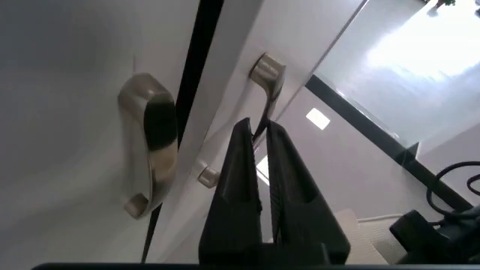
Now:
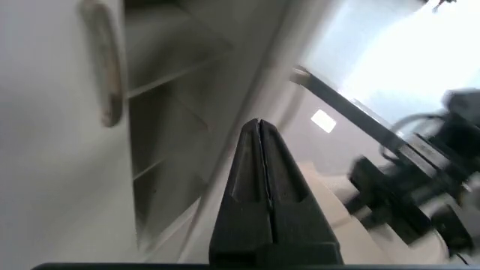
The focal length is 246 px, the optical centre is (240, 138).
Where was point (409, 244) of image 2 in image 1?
out of view
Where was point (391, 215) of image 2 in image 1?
out of view
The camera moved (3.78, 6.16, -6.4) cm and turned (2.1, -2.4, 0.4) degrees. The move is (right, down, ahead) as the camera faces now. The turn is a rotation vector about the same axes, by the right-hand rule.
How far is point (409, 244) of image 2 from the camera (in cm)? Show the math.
Same point in image 1: out of view, so can't triangulate
Depth by eye ≈ 28.6 cm
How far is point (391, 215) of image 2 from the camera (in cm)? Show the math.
Same point in image 1: out of view, so can't triangulate
Depth by eye ≈ 28.3 cm
